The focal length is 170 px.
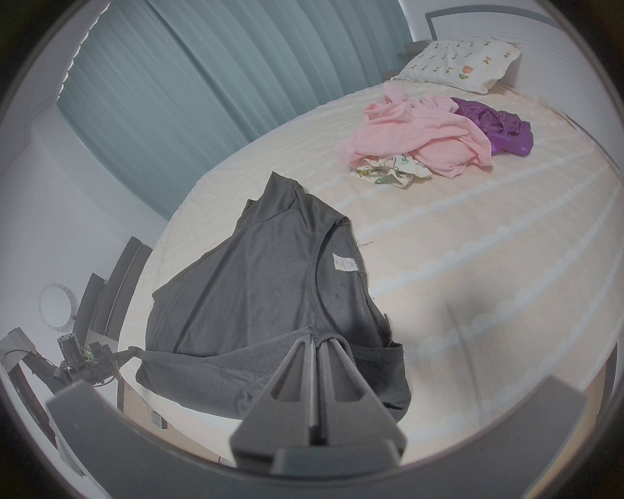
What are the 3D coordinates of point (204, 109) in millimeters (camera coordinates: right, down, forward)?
(-907, -1183, 1003)

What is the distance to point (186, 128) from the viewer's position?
1.096 m

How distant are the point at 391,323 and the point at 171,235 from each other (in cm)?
96.7

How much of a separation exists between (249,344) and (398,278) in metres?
0.203

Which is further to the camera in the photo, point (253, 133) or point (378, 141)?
point (253, 133)

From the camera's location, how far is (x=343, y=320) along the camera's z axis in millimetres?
172

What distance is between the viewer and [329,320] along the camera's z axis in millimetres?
178

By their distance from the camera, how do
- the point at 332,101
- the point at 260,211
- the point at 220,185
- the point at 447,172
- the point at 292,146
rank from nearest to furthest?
the point at 447,172, the point at 260,211, the point at 292,146, the point at 220,185, the point at 332,101

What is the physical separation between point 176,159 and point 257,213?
1833mm

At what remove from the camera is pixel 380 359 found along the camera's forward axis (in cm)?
12.4

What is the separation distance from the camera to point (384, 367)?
119mm

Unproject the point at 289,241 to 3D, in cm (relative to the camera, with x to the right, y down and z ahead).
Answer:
(-3.7, -1.3, 27.6)

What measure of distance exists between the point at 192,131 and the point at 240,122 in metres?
0.486

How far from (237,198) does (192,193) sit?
32.75 inches

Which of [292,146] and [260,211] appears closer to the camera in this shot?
[260,211]

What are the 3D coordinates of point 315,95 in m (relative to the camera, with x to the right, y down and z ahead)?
(0.027, -1.214, 1.044)

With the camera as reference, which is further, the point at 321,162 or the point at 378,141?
the point at 321,162

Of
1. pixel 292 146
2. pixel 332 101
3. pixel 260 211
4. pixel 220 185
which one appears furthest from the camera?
pixel 332 101

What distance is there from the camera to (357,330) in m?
0.158

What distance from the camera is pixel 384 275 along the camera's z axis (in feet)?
0.598

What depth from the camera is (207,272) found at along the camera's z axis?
33.0cm

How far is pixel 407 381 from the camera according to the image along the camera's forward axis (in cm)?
11.6

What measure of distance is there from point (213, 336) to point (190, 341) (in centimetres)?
6.8
